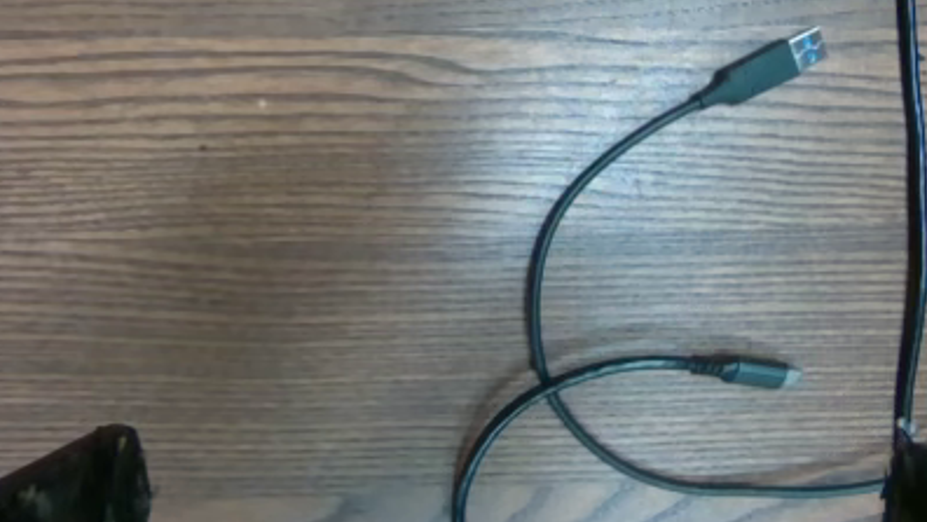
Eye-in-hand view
how far left or right do the fingers have to go to be in line with the small plug at pixel (x=778, y=62)
No need to be exact.
With respect to the gripper tips, the lateral displacement of the small plug at pixel (x=778, y=62) is 89 mm to the right.
What advance is still needed to bring the fingertips level with the small plug at pixel (x=778, y=62)? No need to be exact.
Projected onto the approach axis, the distance from the fingertips to the small plug at pixel (x=778, y=62) comes to 194 mm.
